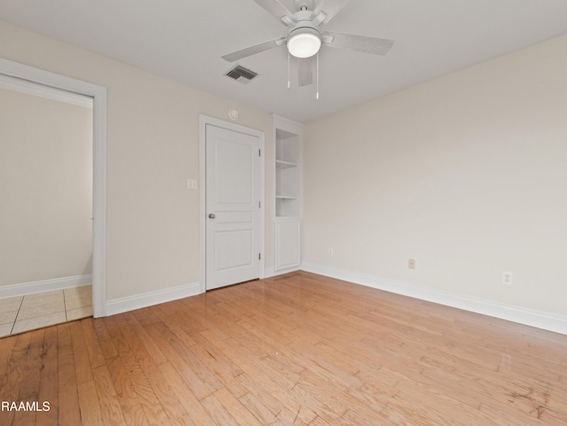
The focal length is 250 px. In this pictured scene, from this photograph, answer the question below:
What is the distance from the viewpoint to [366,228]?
11.0 ft

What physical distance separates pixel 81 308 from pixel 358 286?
10.4 ft

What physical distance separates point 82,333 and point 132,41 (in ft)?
8.11

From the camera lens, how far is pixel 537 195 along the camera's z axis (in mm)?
2175

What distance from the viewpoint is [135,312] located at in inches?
93.9

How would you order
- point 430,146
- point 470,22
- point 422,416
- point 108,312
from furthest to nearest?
point 430,146 → point 108,312 → point 470,22 → point 422,416

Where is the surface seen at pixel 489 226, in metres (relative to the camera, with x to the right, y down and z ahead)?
(1.99, 0.13, 2.40)

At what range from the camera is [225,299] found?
2758mm

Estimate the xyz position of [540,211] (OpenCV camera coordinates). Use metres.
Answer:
(2.23, -0.02, 2.17)

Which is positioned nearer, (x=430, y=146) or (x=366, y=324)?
(x=366, y=324)

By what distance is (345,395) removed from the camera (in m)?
1.35

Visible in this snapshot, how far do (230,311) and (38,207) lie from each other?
9.16ft

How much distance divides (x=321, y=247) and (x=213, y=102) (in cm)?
256

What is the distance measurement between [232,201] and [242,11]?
2004 millimetres

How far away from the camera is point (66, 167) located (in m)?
3.21

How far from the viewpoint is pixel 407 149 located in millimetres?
2957

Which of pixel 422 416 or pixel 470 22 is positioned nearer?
pixel 422 416

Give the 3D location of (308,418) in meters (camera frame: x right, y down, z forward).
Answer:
(0.12, 1.00, 1.20)

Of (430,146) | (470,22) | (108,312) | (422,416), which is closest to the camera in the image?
(422,416)

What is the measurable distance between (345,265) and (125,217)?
9.22 ft

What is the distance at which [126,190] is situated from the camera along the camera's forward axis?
2.41m

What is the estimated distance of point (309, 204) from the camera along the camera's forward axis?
13.4 feet
